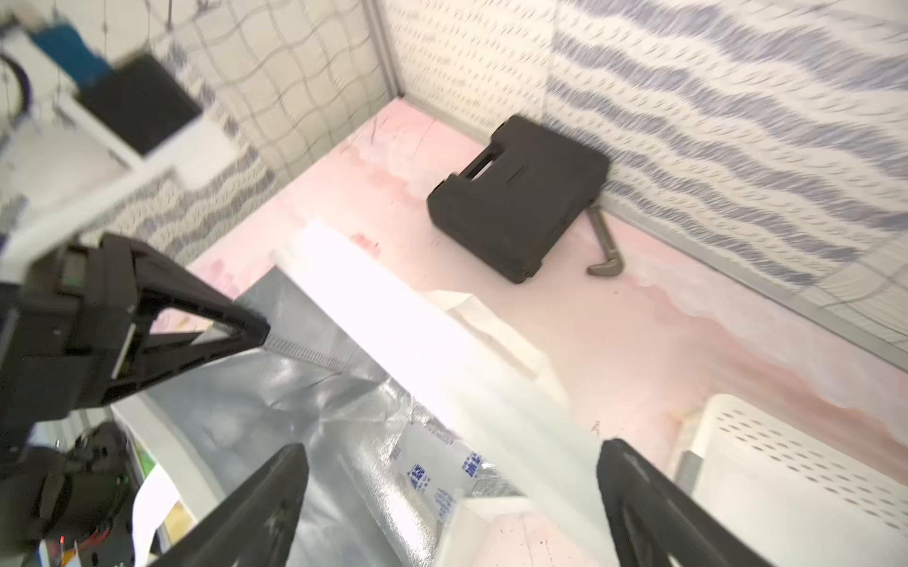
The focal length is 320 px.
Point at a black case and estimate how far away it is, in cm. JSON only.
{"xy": [509, 211], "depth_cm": 45.6}
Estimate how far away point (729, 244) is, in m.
0.446
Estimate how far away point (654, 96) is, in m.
0.389
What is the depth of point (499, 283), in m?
0.477
